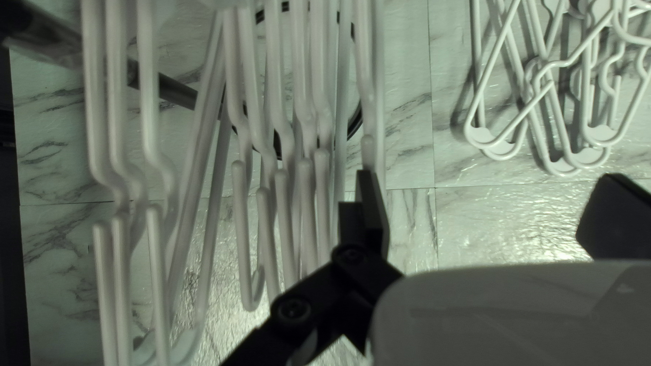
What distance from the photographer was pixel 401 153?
0.37 metres

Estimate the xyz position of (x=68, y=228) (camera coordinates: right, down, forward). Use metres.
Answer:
(-0.291, 0.040, 0.421)

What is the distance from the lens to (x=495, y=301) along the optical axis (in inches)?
2.97

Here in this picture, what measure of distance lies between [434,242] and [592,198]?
226 millimetres

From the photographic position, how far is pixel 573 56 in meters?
0.33

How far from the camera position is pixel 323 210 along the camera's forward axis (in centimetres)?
17.1

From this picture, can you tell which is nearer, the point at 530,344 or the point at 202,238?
the point at 530,344

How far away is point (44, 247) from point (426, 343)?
0.49 m

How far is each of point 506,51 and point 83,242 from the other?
0.49 meters

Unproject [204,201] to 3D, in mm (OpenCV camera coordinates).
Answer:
(-130, 10, 399)

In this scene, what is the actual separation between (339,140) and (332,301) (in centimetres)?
9.3

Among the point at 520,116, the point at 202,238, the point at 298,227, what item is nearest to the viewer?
the point at 298,227

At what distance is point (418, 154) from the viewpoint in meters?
0.37

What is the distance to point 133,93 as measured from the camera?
0.41 metres

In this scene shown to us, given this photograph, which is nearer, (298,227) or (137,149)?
(298,227)

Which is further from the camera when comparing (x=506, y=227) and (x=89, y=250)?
(x=89, y=250)

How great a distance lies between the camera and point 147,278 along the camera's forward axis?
41.1 cm

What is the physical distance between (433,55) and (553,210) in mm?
185

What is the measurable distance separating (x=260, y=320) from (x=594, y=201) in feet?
1.10

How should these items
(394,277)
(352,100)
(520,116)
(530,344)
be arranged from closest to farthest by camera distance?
(530,344) < (394,277) < (520,116) < (352,100)

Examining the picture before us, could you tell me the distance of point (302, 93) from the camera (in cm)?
16.0

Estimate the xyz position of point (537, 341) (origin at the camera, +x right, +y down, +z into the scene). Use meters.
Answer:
(0.039, 0.027, 0.068)

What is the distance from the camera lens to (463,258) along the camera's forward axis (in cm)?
36.2
